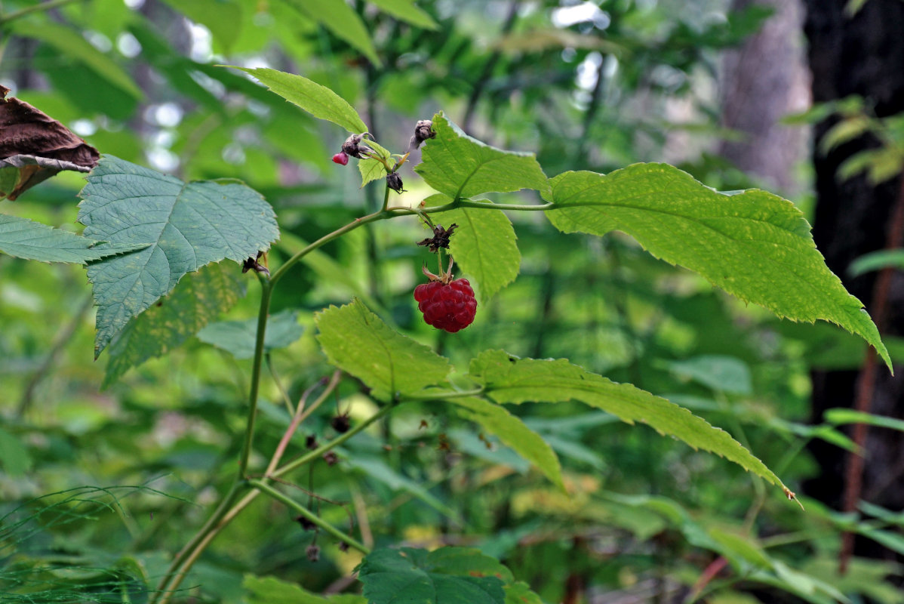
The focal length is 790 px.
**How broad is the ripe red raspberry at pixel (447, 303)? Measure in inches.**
0.5 inches

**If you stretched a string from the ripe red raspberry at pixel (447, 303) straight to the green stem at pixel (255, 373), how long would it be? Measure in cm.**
4.8 centimeters or so.

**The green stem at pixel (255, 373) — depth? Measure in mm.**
Roughly 179 millimeters from the viewpoint.

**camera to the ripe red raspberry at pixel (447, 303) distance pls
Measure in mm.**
Depth: 192 millimeters.

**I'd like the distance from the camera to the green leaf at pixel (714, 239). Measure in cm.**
The green leaf at pixel (714, 239) sits about 16.8 centimeters away.

